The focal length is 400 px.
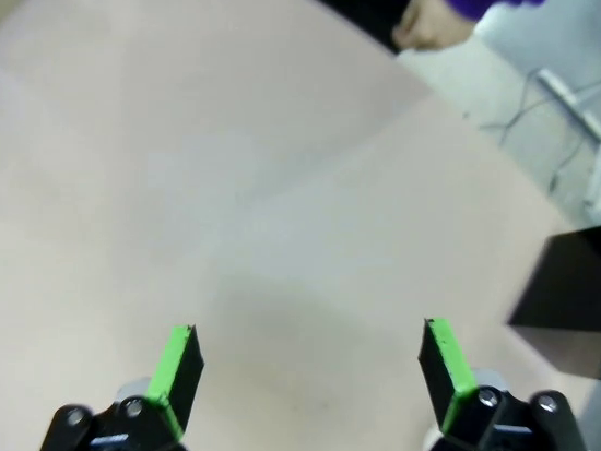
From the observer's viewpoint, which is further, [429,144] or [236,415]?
[429,144]

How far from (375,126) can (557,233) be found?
9.57 inches

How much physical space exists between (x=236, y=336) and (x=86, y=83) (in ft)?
0.899

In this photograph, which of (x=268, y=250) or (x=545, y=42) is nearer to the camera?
(x=268, y=250)

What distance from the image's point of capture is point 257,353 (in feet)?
1.051

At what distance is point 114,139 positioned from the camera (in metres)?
0.323

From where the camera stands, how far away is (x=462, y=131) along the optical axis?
0.379 metres

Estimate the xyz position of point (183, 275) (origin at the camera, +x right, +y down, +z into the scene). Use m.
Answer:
(-0.097, 0.042, 0.319)

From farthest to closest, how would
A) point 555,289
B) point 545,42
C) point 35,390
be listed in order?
1. point 545,42
2. point 555,289
3. point 35,390

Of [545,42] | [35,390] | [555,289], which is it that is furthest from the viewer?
[545,42]

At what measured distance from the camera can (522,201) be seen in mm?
381

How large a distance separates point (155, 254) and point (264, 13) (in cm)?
25.8

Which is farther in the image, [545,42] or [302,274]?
[545,42]

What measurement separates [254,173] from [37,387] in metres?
0.280

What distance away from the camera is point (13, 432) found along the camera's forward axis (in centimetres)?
27.1

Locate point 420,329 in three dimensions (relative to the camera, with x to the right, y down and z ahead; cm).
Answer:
(11.0, 9.4, 34.5)

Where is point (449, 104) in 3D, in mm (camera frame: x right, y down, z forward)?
(155, -126, 381)

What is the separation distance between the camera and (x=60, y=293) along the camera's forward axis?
29.9 cm

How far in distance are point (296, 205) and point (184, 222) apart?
97 millimetres

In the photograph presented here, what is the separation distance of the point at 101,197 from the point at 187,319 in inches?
5.12

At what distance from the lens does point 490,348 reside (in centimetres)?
35.3

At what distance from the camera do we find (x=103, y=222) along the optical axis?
0.313 metres

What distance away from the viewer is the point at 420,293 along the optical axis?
1.146ft
